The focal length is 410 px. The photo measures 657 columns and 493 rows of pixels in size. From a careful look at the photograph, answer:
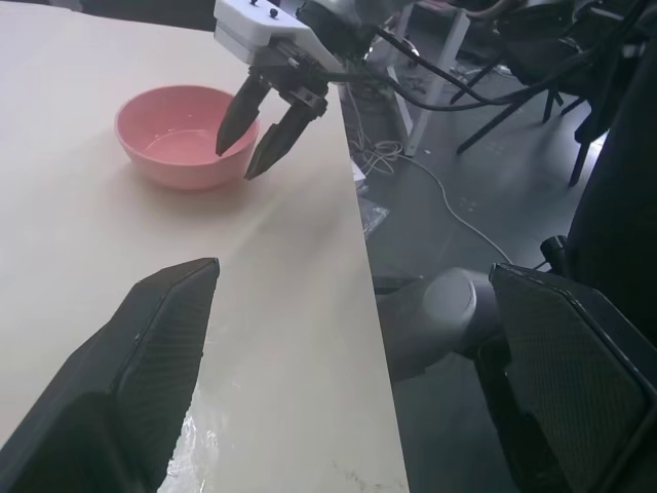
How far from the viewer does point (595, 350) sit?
0.216ft

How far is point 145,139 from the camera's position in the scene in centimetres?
40.3

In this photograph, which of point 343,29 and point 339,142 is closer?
point 343,29

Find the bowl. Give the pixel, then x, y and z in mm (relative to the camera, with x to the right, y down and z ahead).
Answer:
(176, 144), at (-159, -109, 421)

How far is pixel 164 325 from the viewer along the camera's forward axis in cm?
6.9

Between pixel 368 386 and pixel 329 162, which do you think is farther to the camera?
pixel 329 162

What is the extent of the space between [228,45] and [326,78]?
7.3 cm

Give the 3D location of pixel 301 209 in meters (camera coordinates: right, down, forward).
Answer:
(-0.027, -0.040, 0.416)

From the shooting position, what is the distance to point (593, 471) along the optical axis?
0.208 feet

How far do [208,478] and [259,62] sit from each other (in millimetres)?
270

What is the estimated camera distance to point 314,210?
1.376ft

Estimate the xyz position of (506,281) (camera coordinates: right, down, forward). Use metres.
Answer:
(0.042, 0.008, 0.094)

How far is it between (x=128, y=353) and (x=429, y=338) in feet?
1.386

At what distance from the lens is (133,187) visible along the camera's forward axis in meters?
0.394

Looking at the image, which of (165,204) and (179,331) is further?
(165,204)

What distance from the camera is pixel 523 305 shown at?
8.5 centimetres

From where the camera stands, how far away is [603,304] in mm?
72

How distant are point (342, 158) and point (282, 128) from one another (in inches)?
6.31
